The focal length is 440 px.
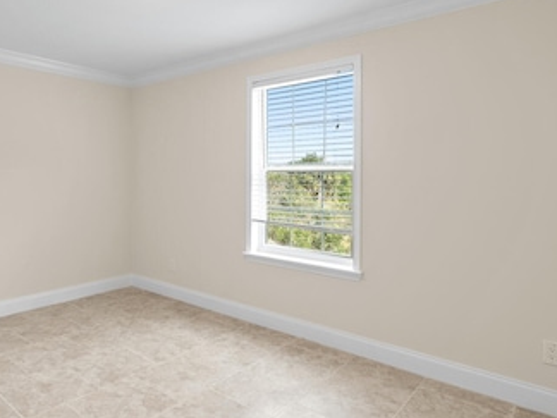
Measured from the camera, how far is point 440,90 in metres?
3.14

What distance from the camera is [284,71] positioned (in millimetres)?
3840

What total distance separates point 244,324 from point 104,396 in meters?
1.69

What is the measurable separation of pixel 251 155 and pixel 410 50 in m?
1.50

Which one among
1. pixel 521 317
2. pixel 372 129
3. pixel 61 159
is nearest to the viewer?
pixel 521 317

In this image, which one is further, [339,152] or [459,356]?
[339,152]

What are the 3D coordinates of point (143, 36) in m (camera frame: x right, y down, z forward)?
(-1.15, -1.41, 3.64)

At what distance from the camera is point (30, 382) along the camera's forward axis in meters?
2.56

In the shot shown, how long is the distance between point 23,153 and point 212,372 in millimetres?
2844

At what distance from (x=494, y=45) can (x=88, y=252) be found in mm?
4032

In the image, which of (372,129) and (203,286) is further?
(203,286)

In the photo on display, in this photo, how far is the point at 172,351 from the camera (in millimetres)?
3235

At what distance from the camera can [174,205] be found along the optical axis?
15.4 ft

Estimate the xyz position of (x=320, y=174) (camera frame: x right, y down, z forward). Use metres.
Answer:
(0.30, -0.26, 3.78)

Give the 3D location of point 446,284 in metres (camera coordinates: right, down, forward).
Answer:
(1.06, 0.52, 3.10)

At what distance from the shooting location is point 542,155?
2814mm

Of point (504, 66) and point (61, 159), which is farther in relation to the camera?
point (61, 159)

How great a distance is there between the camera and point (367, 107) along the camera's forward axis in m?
3.43

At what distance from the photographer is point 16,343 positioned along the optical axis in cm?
317

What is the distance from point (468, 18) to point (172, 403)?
2962 millimetres

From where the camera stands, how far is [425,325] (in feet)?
10.4

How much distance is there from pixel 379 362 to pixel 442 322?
1.77 feet

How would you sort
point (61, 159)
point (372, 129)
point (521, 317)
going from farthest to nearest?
point (61, 159) → point (372, 129) → point (521, 317)
